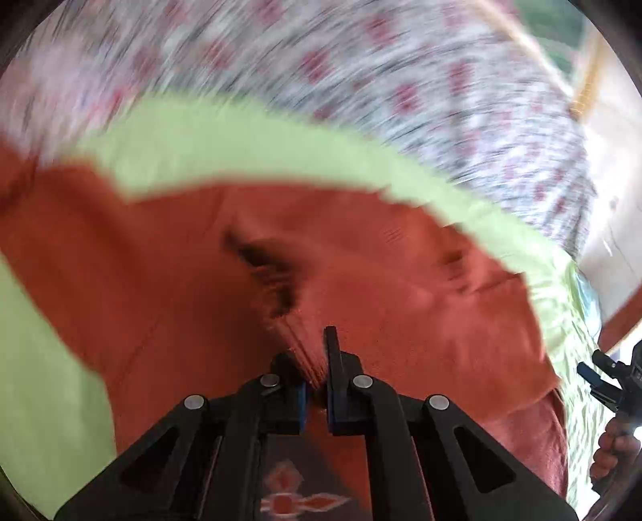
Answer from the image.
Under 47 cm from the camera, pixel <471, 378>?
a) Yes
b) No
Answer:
a) Yes
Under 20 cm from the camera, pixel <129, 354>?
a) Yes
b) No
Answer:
a) Yes
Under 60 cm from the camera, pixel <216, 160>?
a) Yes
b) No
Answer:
a) Yes
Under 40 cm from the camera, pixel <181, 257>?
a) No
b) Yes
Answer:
b) Yes
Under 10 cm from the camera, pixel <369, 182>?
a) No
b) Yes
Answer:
a) No
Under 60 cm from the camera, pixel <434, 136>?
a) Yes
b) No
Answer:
a) Yes
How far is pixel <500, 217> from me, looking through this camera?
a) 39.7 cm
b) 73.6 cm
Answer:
a) 39.7 cm
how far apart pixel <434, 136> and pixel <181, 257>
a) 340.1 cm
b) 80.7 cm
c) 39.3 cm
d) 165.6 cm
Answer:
c) 39.3 cm
